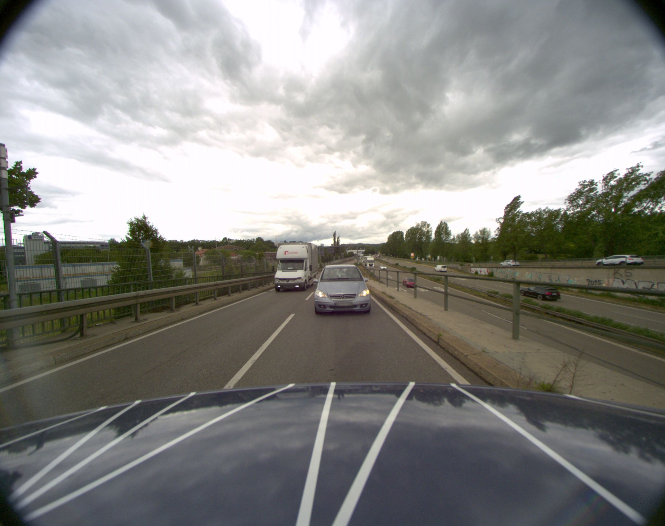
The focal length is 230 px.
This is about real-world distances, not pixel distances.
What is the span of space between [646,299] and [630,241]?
23.3m

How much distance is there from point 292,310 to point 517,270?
171 feet

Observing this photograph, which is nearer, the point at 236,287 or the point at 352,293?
the point at 352,293

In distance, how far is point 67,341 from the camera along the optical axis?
201 inches

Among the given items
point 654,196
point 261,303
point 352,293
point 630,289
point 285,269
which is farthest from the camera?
point 654,196

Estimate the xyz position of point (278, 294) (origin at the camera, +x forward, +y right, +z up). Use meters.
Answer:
(13.85, -3.28, -1.73)

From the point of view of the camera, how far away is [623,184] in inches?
1545

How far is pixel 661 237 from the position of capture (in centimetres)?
3017

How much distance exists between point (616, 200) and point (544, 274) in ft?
54.7

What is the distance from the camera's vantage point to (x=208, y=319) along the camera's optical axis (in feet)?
25.2

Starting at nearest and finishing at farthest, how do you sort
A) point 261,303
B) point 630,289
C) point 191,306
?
point 191,306 → point 261,303 → point 630,289

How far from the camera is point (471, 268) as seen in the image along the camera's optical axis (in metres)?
61.9

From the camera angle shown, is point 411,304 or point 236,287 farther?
point 236,287

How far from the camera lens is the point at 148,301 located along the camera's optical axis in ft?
21.5

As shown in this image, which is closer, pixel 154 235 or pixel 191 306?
pixel 191 306

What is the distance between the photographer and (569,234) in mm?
54001

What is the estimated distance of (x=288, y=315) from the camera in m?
7.94

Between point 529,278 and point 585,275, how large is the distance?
32.7ft

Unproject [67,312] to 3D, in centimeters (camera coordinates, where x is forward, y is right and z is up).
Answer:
(451, -514, -90)

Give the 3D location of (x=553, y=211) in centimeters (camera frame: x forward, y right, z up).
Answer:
(4807, 4528, 1112)

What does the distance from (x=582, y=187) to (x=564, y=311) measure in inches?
1599

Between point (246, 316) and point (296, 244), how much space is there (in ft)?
28.6

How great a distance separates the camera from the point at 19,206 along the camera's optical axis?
3982 millimetres
